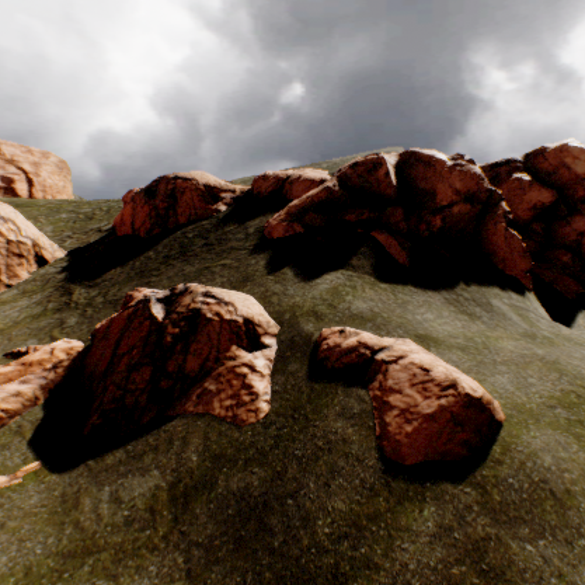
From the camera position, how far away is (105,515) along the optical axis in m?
9.65

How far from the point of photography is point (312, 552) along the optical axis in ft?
26.0

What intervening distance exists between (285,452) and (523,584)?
191 inches

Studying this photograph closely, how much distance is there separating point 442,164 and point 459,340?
8.83m

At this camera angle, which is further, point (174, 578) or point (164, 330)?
point (164, 330)

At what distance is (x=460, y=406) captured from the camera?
30.1ft

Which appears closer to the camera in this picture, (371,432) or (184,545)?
(184,545)

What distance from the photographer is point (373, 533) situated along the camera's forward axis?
7916 millimetres

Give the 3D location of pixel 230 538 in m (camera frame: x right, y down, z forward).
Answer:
(-1.11, 4.54, 8.64)

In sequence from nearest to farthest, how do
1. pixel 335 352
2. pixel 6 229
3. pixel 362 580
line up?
pixel 362 580
pixel 335 352
pixel 6 229

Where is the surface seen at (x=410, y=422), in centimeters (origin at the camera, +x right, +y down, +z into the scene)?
(248, 270, 930)

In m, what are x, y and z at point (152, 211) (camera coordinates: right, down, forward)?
(-7.52, -4.46, 24.82)

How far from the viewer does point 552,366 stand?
12.1 meters

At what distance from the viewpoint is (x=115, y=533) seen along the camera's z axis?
927cm

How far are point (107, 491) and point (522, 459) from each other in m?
8.70

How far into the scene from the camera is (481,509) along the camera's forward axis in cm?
794

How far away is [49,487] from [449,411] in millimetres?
8988

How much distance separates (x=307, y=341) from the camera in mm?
12666

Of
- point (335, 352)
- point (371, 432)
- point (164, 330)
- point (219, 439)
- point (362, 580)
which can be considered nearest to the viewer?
point (362, 580)

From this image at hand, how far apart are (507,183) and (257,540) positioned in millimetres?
23725

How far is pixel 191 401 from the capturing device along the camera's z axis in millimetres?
11881

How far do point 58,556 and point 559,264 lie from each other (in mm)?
24145

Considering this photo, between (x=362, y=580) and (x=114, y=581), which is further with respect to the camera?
(x=114, y=581)
